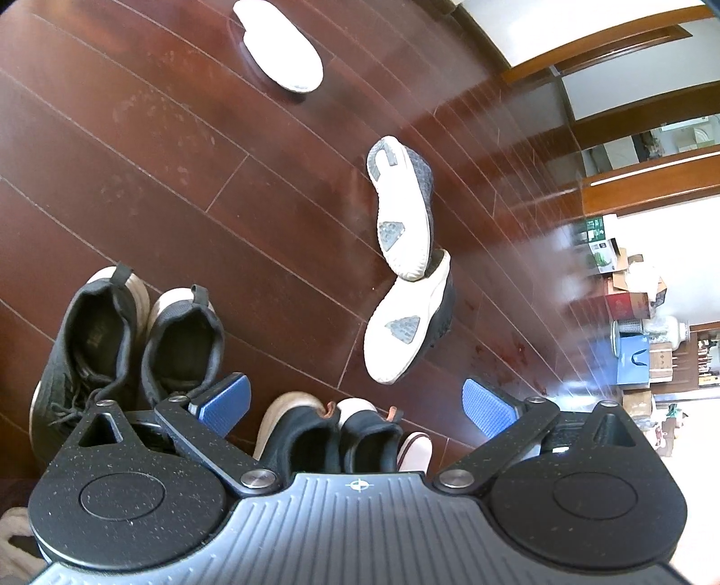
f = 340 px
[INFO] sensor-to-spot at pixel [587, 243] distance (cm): 167.3
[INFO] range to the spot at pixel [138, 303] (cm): 29.9
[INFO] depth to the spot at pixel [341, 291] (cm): 51.4
